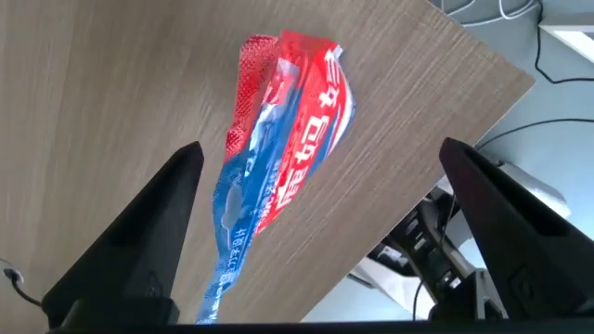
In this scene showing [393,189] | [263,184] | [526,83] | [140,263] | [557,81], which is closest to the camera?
[140,263]

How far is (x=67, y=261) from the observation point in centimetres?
41.9

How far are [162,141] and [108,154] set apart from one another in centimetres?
7.3

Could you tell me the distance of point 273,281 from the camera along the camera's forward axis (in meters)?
0.370

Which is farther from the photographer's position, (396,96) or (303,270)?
(303,270)

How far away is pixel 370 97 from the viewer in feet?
0.859

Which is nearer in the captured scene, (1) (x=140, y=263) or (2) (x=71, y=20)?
(1) (x=140, y=263)

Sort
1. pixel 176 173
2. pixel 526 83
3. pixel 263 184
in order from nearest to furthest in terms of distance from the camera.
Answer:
pixel 176 173, pixel 263 184, pixel 526 83

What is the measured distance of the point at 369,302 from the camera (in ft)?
4.097

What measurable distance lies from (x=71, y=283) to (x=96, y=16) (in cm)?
29.1

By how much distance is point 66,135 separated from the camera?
1.081ft

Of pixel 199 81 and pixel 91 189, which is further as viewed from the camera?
pixel 91 189

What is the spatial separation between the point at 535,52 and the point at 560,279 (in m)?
1.114

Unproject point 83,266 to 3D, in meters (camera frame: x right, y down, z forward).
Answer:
(-0.049, 0.024, 0.069)

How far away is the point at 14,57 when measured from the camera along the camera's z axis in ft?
0.982

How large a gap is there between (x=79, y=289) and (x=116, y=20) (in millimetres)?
282

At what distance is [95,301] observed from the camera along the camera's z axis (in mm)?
62

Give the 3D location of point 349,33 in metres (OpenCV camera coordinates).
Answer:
(0.042, -0.106, 0.244)

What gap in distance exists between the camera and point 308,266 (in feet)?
1.149

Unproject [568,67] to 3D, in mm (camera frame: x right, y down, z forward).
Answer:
(787, -283, 870)

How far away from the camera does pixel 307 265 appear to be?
35.0 cm

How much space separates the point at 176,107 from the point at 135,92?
0.145ft

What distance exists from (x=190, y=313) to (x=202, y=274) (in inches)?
3.25
